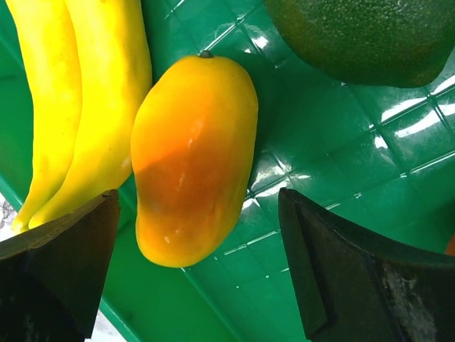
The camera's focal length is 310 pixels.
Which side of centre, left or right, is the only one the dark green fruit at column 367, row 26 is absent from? left
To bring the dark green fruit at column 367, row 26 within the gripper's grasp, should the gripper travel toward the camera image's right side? yes
